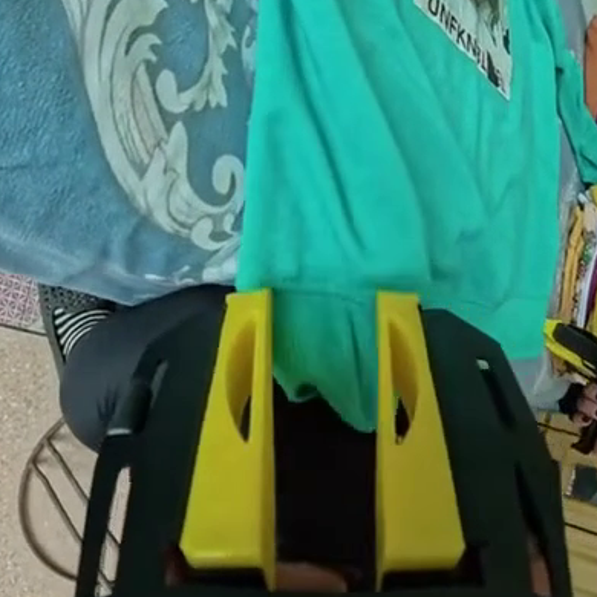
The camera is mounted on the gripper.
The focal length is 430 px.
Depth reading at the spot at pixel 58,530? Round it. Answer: 101 centimetres.
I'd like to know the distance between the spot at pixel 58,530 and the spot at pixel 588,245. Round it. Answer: 175 centimetres.
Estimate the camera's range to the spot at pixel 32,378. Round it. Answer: 93 centimetres.
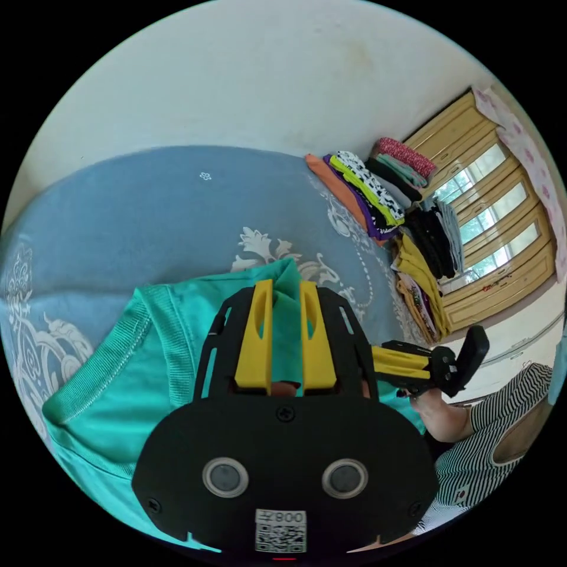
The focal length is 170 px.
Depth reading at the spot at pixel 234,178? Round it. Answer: 42 centimetres.
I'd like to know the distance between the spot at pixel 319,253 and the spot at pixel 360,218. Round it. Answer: 50 centimetres.
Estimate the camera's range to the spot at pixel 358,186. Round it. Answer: 72 centimetres.
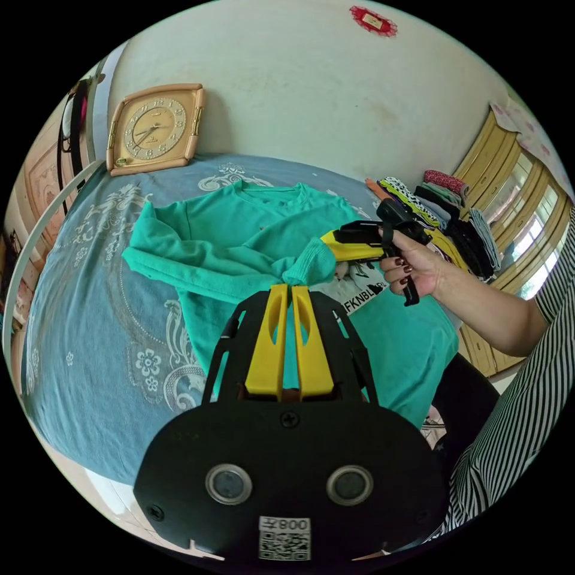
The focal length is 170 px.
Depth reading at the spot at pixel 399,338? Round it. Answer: 44 centimetres.
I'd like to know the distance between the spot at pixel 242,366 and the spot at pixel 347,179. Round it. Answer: 159 centimetres.
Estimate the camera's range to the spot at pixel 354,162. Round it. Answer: 116 centimetres.
